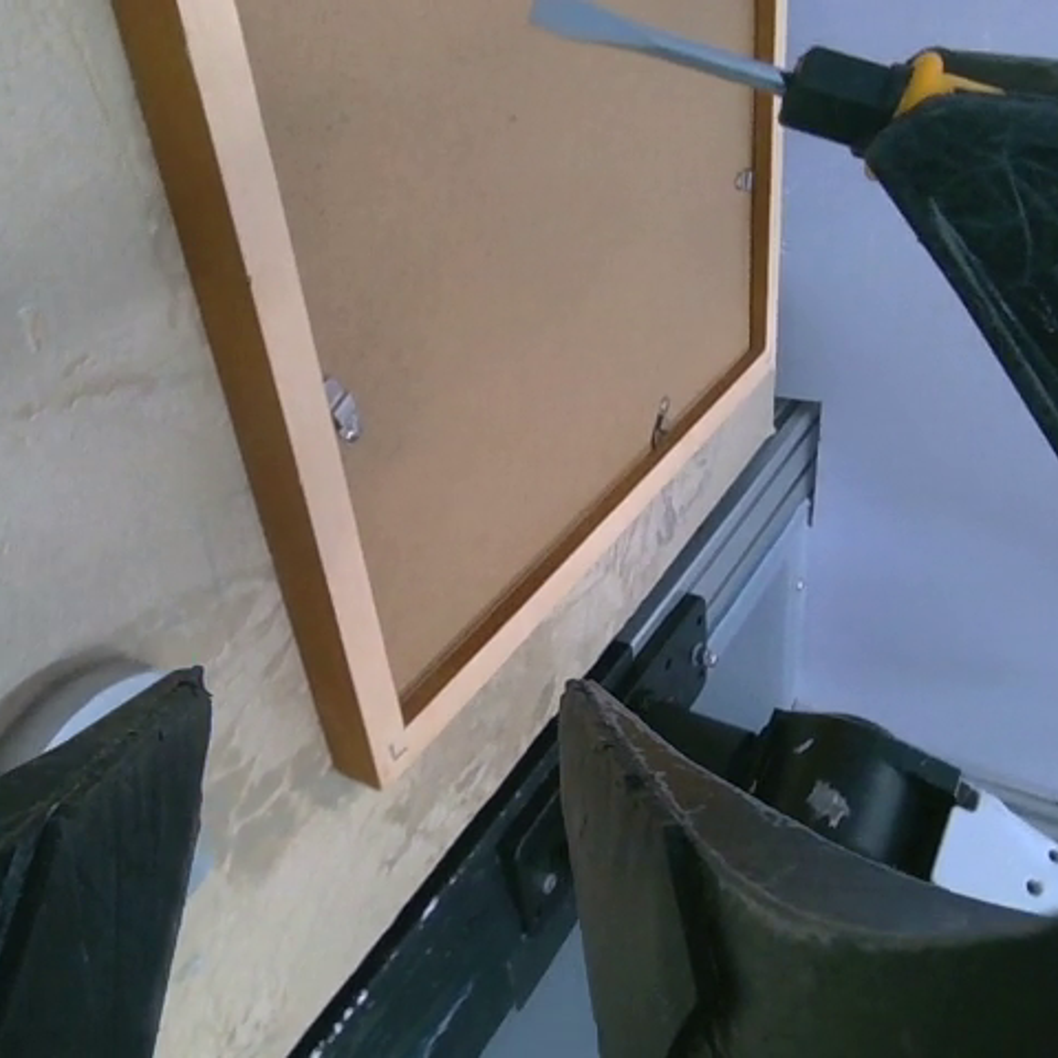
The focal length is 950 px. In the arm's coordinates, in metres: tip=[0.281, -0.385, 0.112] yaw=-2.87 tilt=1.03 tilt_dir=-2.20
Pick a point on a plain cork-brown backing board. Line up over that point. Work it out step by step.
Plain cork-brown backing board: at (477, 225)
Where the gripper would land: (44, 573)
Gap right in the picture ≈ 0.143 m
Gap up in the picture ≈ 0.077 m
Picture right, in the arm's axes = (cos(yaw), sin(yaw)) = (cos(-2.87), sin(-2.87)) = (-0.963, -0.268)
Picture up, in the arm's axes = (-sin(yaw), cos(yaw)) = (0.268, -0.963)
Move = gap right × picture right + gap up × picture up = 0.143 × (-0.963, -0.268) + 0.077 × (0.268, -0.963) = (-0.117, -0.112) m
Goal = tip + move = (0.281, -0.385) + (-0.117, -0.112) = (0.164, -0.497) m
Distance to move = √((-0.117)² + (-0.112)²) = 0.162 m
Already lined up (within 0.02 m)? 0.162 ≥ 0.02, so no
